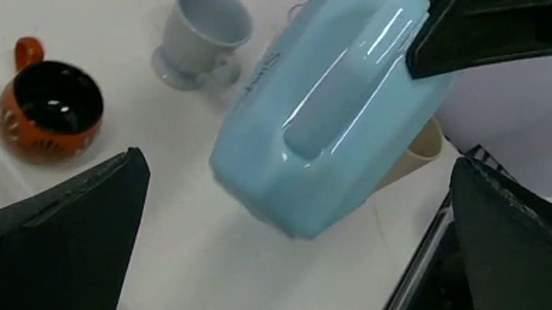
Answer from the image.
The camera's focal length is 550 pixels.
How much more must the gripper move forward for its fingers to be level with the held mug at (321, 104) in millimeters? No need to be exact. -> about 59 mm
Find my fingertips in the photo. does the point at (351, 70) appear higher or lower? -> higher
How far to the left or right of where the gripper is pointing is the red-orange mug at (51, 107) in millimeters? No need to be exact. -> left by 235 mm
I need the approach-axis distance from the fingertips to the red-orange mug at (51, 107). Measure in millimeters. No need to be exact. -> about 220 mm
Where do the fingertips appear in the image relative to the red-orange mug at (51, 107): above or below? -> below
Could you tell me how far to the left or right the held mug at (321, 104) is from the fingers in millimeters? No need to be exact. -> right by 6 mm
